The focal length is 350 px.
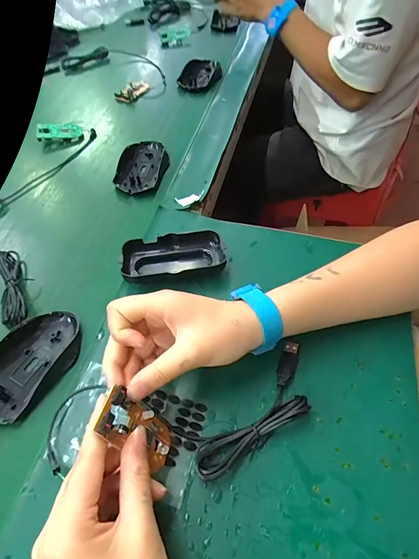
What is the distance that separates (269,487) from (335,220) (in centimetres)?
79.0

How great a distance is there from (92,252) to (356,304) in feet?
1.027

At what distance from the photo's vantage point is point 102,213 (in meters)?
0.474

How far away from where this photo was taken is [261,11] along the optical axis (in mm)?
664

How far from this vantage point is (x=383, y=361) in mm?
321

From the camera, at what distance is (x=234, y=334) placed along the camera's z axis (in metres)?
0.268

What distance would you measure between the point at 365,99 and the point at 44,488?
2.380 ft

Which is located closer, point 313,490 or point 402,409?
point 313,490

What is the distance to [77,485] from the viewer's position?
205 millimetres

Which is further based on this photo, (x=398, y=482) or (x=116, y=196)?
(x=116, y=196)

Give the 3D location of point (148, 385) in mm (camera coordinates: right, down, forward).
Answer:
(-45, 78, 257)

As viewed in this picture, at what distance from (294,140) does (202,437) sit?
0.668 metres

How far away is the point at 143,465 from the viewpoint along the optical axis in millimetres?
233

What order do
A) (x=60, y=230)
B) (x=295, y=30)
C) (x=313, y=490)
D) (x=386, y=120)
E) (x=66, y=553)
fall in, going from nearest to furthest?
(x=66, y=553)
(x=313, y=490)
(x=60, y=230)
(x=295, y=30)
(x=386, y=120)

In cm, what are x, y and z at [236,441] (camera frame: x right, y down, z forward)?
(2.1, 12.8, 27.6)

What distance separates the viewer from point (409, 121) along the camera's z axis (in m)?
0.733

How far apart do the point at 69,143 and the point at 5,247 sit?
22.9cm

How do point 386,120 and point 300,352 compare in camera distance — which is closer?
point 300,352

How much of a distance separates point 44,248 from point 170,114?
338 millimetres

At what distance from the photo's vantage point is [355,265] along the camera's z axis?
31.3 centimetres

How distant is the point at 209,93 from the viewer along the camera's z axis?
0.653 meters

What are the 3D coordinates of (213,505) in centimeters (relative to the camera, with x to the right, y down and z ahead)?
(0.3, 16.8, 25.9)

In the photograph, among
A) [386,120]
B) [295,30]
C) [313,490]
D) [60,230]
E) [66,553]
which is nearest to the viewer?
[66,553]
